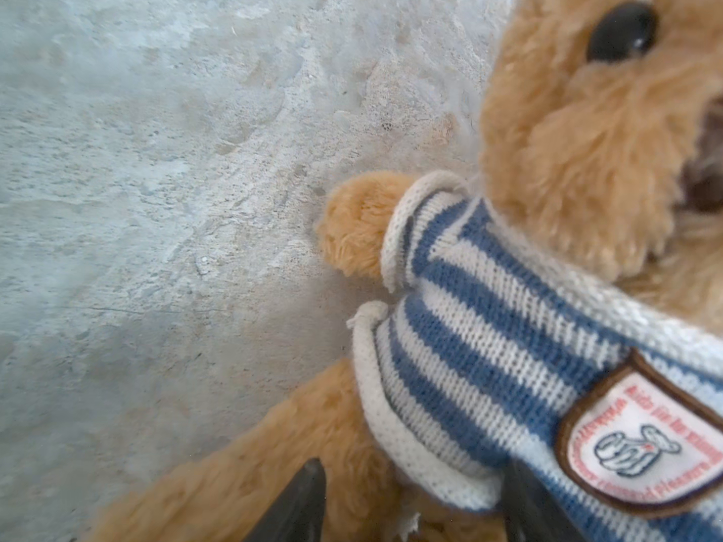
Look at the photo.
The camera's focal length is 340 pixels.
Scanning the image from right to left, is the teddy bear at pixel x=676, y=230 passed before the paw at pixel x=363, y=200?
Yes
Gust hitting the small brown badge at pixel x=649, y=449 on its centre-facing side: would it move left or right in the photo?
Right
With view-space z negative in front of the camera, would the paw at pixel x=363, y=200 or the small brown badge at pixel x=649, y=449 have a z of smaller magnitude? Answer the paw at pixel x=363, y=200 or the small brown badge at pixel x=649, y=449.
The small brown badge
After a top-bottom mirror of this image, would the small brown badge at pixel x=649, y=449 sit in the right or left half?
Right
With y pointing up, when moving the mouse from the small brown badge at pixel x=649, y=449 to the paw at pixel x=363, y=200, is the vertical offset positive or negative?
Positive
